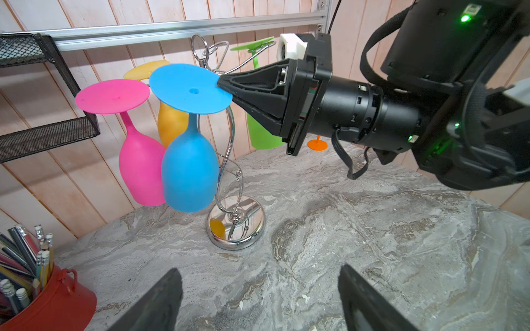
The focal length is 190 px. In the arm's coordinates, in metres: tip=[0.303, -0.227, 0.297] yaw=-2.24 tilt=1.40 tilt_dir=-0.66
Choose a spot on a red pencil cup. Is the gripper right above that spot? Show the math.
Red pencil cup: at (61, 309)
Spot straight below the gripper: below the image
Error right in the image ≈ -0.321 m
Error up in the image ≈ 0.070 m
Image right, in the arm's axes = (cos(yaw), sin(yaw)) = (cos(-2.24), sin(-2.24)) = (-0.620, -0.784)
Image up, in the arm's axes = (-sin(yaw), cos(yaw)) = (0.784, -0.620)
Move = error right * image right + error up * image up = -0.321 * (-0.620, -0.784) + 0.070 * (0.784, -0.620) = (0.254, 0.208) m
New position = tip + move = (0.303, -0.227) + (0.254, 0.208) = (0.557, -0.019) m
Length of the move = sqrt(0.254^2 + 0.208^2) = 0.328 m
Lined up (within 0.02 m)? 0.328 >= 0.02, so no
